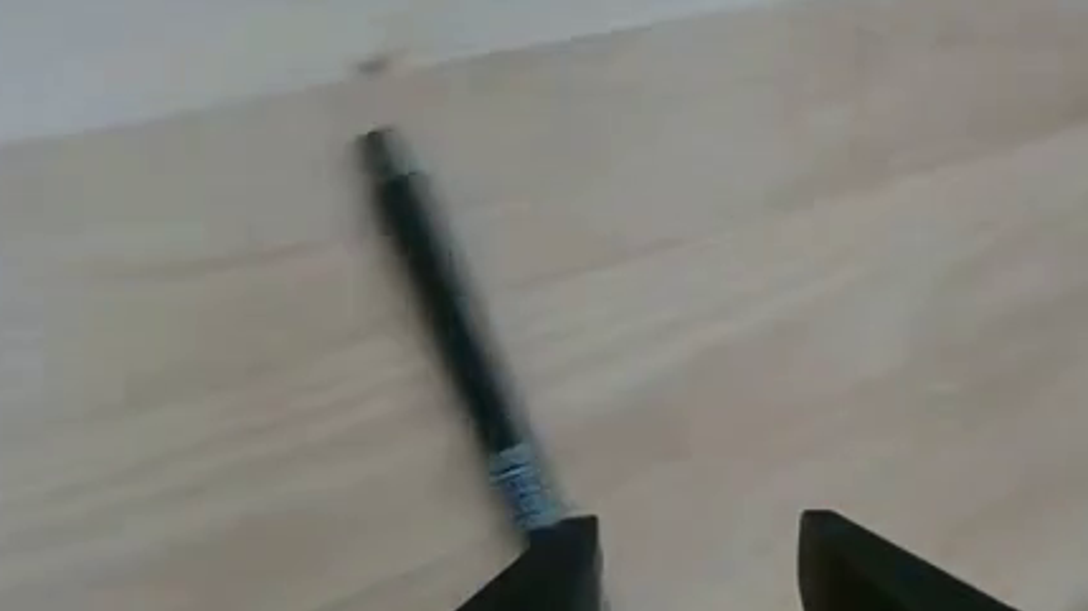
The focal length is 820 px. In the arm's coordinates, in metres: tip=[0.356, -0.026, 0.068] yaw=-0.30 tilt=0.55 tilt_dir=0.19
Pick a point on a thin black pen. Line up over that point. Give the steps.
Thin black pen: at (465, 356)
Where the gripper would land: (504, 457)
Error right in the picture ≈ -0.008 m
Error up in the picture ≈ 0.022 m
Picture right, in the arm's axes = (cos(yaw), sin(yaw)) = (cos(-0.30), sin(-0.30)) = (0.955, -0.296)
Picture up, in the arm's axes = (-sin(yaw), cos(yaw)) = (0.296, 0.955)
Move = error right × picture right + error up × picture up = -0.008 × (0.955, -0.296) + 0.022 × (0.296, 0.955) = (-0.001, 0.023) m
Goal = tip + move = (0.356, -0.026) + (-0.001, 0.023) = (0.355, -0.003) m
Length of the move = √((-0.001)² + 0.023²) = 0.023 m
Lined up to begin with (within 0.02 m)? 0.023 ≥ 0.02, so no
